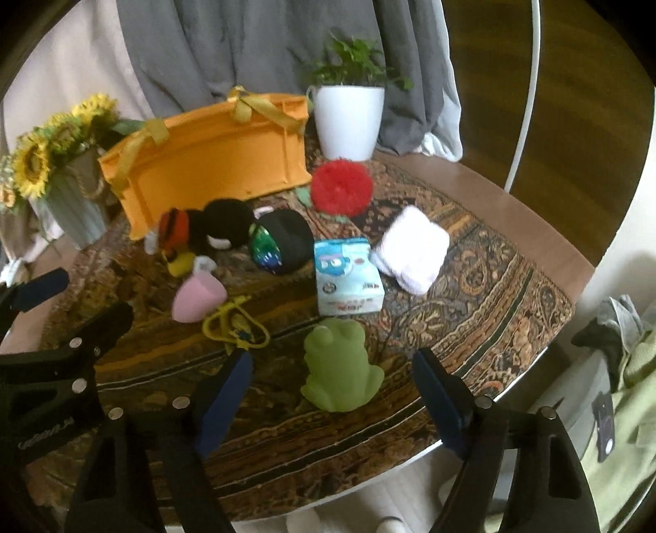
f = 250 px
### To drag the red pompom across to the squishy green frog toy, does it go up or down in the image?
down

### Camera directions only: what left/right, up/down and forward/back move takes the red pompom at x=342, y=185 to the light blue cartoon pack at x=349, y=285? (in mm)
right 1, then down 113, then back 79

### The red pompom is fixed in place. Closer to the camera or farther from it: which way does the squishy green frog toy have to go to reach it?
farther

